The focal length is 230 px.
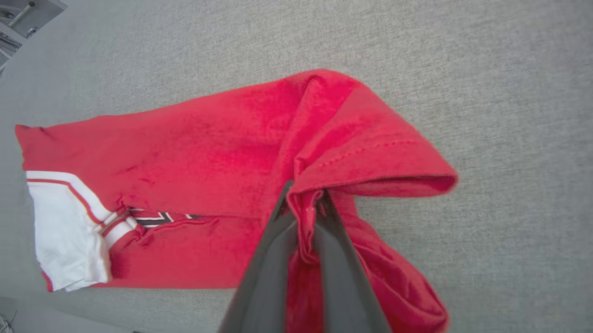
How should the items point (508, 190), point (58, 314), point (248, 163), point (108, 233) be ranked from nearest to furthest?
point (508, 190)
point (248, 163)
point (108, 233)
point (58, 314)

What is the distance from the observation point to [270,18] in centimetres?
18.2

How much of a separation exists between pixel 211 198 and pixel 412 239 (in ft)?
0.447

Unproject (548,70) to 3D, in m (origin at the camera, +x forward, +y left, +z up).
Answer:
(0.117, -0.140, 0.053)

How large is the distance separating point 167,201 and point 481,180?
0.701ft

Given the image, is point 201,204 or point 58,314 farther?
point 58,314

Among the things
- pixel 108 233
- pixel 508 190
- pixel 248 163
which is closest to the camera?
pixel 508 190

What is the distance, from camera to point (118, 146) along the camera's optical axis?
0.202 m

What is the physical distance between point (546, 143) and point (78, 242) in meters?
0.356

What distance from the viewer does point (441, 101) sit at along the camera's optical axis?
13.3 centimetres

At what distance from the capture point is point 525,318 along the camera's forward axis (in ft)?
0.372

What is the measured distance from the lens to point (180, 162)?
185 mm

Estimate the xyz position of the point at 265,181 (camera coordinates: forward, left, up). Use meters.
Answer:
(0.155, 0.020, -0.011)

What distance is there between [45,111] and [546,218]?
1.664ft

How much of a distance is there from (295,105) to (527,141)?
133 millimetres

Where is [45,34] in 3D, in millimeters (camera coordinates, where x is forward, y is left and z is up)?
(355, 423, 222)

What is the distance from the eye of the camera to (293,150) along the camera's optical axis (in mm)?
129

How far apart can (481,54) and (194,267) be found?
0.242m

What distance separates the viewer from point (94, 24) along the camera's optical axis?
0.287 meters

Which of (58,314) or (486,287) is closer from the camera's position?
(486,287)

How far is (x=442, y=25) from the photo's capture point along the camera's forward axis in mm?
139

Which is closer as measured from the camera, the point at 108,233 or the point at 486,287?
the point at 486,287

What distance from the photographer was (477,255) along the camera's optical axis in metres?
0.122
